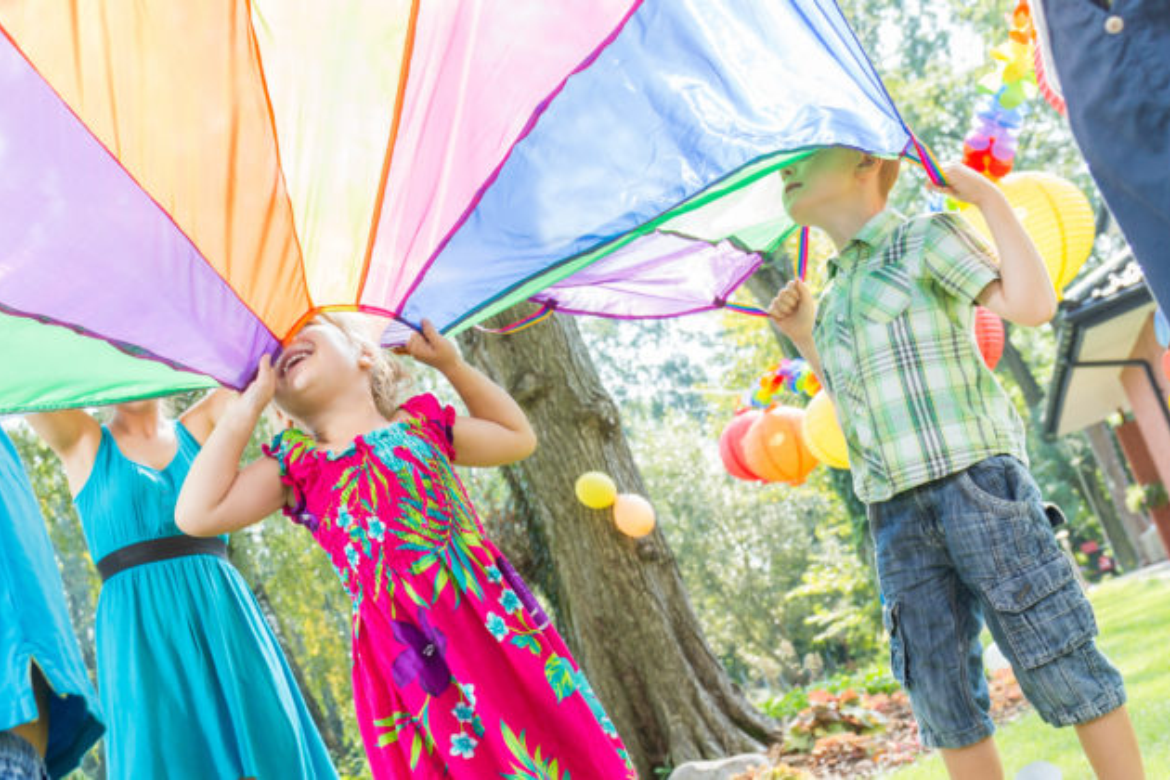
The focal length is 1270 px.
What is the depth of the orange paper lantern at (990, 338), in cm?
553.9
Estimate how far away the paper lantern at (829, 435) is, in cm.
595.7
